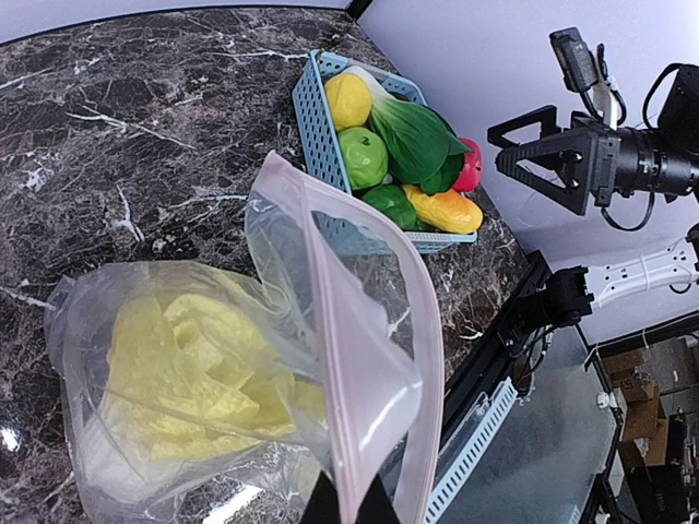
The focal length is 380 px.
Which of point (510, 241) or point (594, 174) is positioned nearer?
point (594, 174)

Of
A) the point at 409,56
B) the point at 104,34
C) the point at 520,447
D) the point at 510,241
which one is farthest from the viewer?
the point at 409,56

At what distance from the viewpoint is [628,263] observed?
464 mm

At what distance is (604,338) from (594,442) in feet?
0.806

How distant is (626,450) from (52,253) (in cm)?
362.7

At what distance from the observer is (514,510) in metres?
0.460

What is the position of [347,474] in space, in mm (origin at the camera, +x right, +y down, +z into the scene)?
(2, 45, 72)

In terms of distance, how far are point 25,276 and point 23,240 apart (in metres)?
0.037

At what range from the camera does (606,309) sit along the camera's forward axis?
69.9cm

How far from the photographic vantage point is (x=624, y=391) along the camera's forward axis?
2.453 metres

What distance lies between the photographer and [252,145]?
0.455 meters

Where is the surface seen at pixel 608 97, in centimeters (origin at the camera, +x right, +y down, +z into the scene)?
(21.9, -13.5, 23.0)

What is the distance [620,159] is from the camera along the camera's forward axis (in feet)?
0.804

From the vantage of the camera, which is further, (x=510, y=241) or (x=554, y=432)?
(x=510, y=241)

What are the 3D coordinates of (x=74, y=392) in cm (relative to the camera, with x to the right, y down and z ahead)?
(-19.4, 9.4, 21.5)

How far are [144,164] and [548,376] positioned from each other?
2.438ft

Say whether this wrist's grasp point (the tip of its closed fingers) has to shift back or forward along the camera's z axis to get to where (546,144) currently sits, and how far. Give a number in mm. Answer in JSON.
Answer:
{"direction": "forward", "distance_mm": 145}

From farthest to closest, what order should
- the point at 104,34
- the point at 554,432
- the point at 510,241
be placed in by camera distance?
the point at 510,241 → the point at 554,432 → the point at 104,34

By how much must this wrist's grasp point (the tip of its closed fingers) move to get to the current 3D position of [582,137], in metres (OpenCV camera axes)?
(0.172, -0.145, 0.128)

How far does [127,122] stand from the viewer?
1.214 feet

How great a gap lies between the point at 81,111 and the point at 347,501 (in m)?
0.468

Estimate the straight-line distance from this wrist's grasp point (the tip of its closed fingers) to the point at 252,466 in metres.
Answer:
0.275

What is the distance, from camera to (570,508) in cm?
53.6

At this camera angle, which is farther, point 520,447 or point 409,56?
point 409,56

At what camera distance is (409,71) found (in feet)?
2.597

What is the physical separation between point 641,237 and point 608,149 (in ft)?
1.772

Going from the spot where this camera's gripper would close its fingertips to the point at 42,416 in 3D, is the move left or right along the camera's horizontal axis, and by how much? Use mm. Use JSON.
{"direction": "left", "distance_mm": 258}
